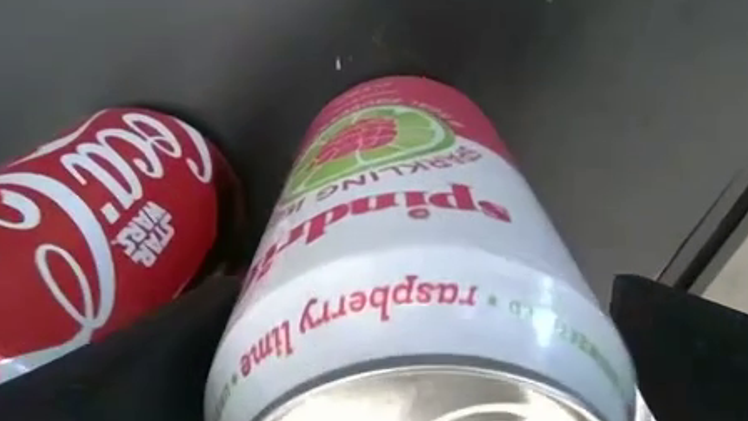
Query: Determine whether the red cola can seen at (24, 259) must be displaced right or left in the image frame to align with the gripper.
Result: right
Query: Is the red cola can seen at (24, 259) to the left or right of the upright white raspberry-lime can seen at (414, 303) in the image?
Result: left
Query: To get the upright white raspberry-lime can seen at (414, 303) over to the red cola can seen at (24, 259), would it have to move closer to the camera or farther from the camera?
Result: farther
